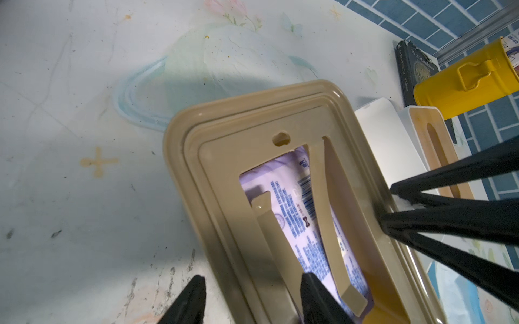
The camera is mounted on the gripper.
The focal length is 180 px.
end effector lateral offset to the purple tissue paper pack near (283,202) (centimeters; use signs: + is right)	2
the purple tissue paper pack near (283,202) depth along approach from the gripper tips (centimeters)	4
